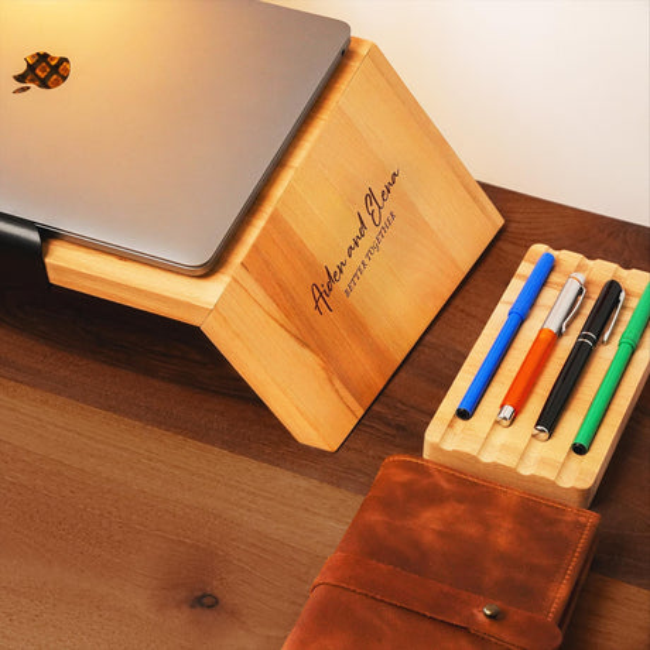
Side to side, the width of the black pen at x=580, y=356 is about 0.5 inches.
A gripper closing on the blue pen at x=506, y=335 needs an opening of about 0.4 inches.
Measured across, the wooden laptop stand at x=324, y=255 comes to 8.3 inches.
At full length, the blue pen at x=506, y=335 measures close to 5.3 inches.
